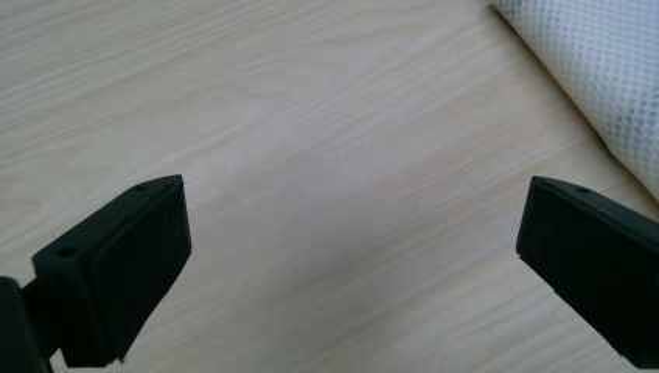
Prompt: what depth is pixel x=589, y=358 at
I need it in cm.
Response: Approximately 15.1 centimetres.

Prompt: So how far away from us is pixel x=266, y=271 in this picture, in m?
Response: Around 0.167 metres.

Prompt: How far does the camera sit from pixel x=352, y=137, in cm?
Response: About 18.6 centimetres.

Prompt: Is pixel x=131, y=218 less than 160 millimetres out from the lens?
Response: Yes

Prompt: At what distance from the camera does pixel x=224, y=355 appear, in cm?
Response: 15.6 centimetres, roughly.

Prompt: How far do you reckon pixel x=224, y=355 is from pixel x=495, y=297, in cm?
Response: approx 13.0 centimetres

